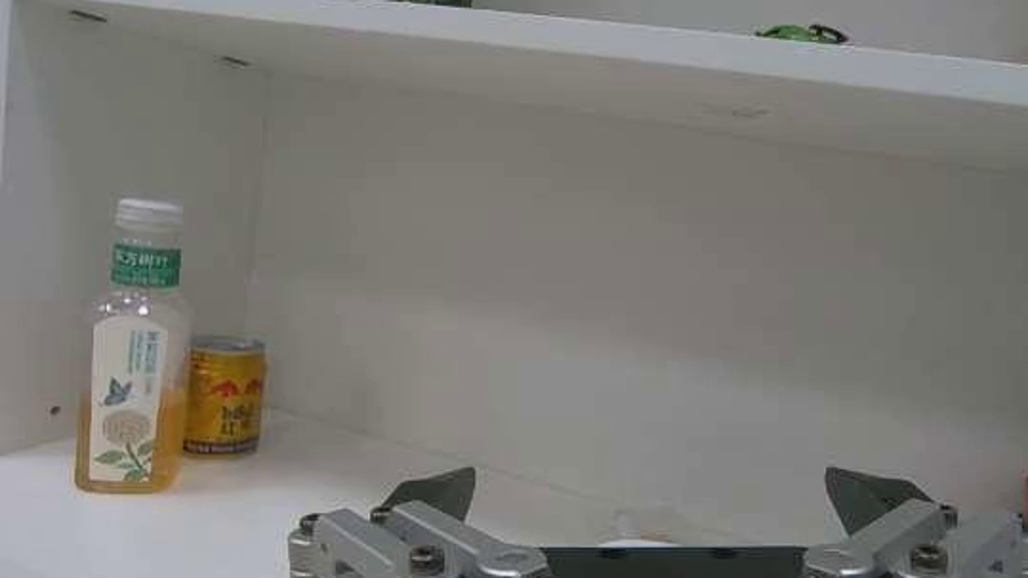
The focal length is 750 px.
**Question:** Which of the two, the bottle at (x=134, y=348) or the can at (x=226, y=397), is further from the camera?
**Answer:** can

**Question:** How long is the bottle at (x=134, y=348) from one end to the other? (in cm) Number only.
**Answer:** 20.4

